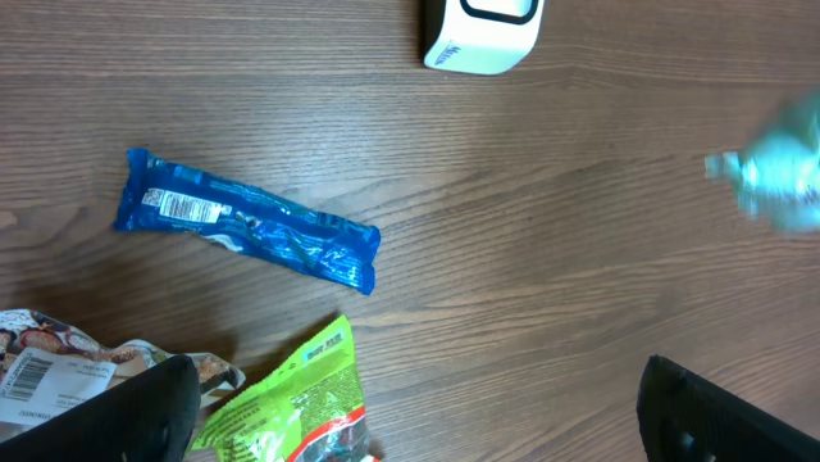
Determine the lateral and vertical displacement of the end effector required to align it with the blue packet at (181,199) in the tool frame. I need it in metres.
left 0.159 meters; down 0.034 meters
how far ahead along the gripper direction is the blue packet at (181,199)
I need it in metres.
0.195 meters
